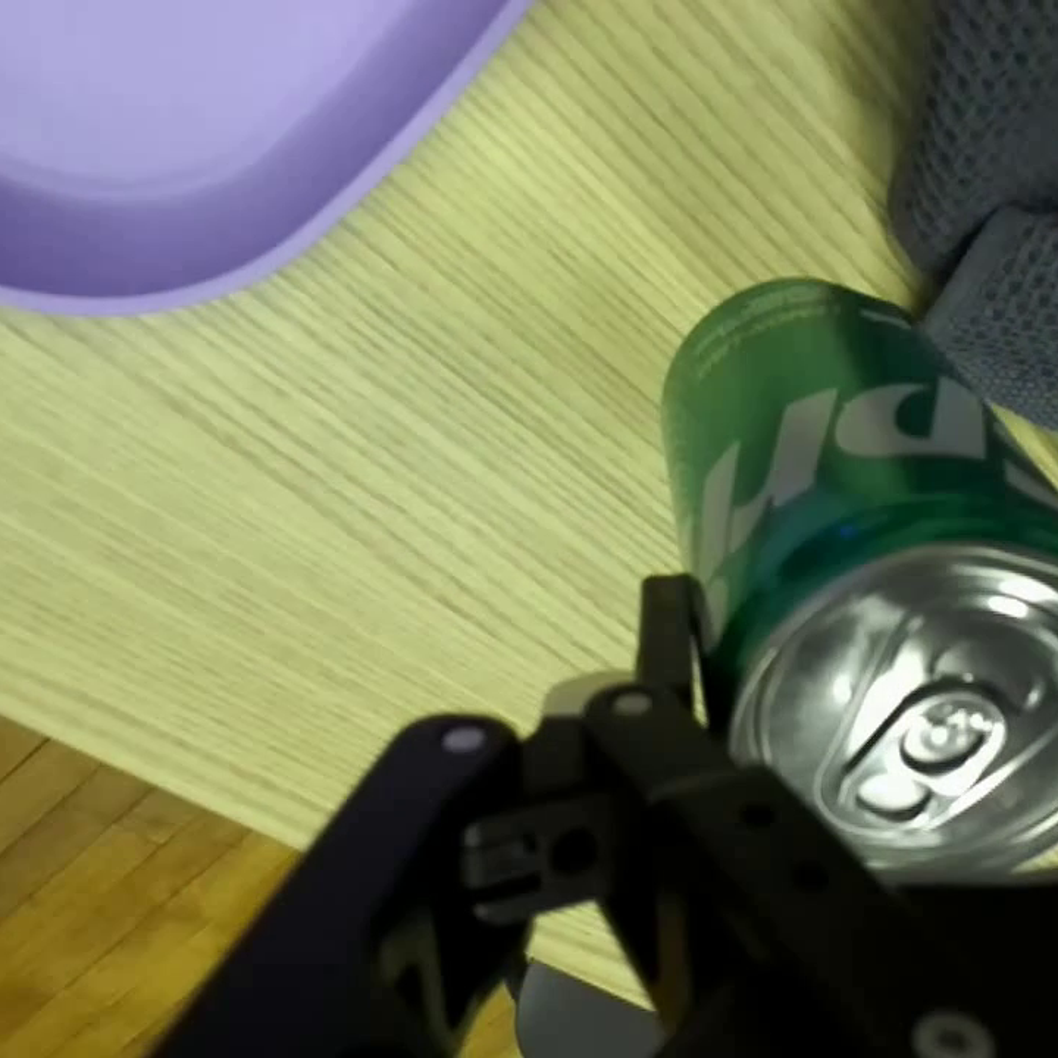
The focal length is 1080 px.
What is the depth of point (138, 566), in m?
0.277
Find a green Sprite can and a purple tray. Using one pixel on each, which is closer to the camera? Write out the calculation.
Green Sprite can: at (933, 651), depth: about 13.6 cm
Purple tray: at (84, 156), depth: about 22.6 cm
Compare the depths: 13.6 < 22.6
Closer: green Sprite can
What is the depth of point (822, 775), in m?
0.142
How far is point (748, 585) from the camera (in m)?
0.143
